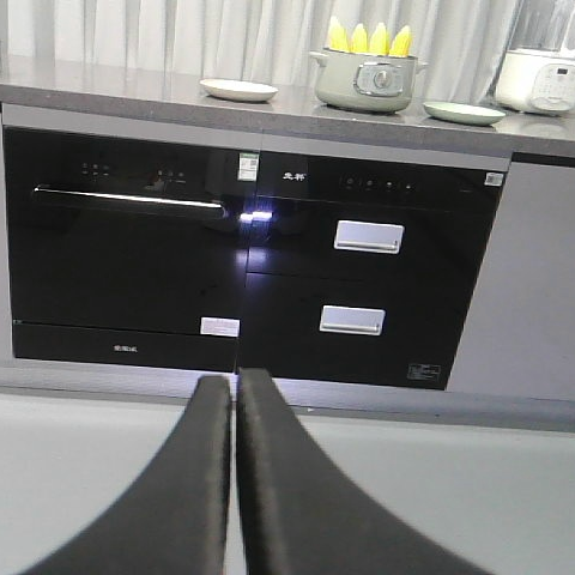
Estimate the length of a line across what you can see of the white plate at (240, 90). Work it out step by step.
Physical size ≈ 17.0 cm
Endpoints: (202, 85), (272, 95)
Apparent size = √((272 − 202)² + (95 − 85)²) = 71 px
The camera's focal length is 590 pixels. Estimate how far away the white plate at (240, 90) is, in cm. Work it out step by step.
Depth = focal length × physical size ÷ apparent size = 590 × 17.0 ÷ 71 = 141.3 cm
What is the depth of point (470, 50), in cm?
187.6
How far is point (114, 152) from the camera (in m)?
1.366
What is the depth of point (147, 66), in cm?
189.4
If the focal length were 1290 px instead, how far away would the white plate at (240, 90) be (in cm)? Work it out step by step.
Depth = focal length × physical size ÷ apparent size = 1290 × 17.0 ÷ 71 = 308.9 cm
